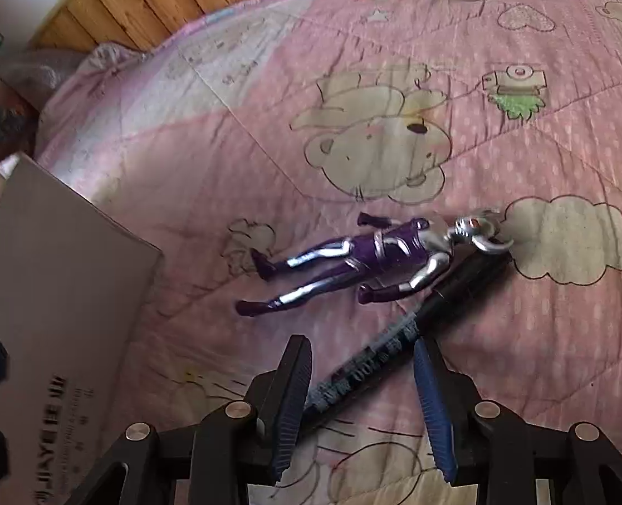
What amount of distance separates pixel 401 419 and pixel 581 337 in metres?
0.078

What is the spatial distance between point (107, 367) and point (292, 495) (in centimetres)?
14.5

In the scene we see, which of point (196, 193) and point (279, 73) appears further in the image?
point (279, 73)

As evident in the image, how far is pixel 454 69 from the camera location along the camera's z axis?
184 millimetres

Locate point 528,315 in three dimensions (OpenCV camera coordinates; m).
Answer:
(0.084, 0.025, 0.112)

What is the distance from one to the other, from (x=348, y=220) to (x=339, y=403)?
0.284 ft

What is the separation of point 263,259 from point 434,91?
141mm

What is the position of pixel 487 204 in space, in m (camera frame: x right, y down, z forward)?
(0.079, -0.022, 0.139)

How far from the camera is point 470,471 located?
2.29 inches

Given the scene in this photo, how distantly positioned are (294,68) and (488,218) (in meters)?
0.204

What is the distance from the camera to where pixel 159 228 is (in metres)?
0.235

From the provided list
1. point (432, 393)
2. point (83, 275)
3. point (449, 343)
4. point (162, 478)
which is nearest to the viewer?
point (162, 478)

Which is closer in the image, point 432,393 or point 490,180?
point 432,393

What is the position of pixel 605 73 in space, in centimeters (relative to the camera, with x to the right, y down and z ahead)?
(18.2, -11.9, 13.4)

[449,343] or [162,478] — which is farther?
[449,343]

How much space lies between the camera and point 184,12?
0.435 meters

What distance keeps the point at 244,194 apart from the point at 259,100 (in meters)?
0.096

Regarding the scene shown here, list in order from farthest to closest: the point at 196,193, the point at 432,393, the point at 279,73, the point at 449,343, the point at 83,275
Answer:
the point at 279,73 > the point at 196,193 > the point at 83,275 > the point at 449,343 > the point at 432,393

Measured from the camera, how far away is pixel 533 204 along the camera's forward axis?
0.422 ft

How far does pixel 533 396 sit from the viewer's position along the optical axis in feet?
0.324

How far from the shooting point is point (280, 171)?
0.667 feet

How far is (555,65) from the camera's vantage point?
0.501 ft

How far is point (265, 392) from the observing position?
90 millimetres
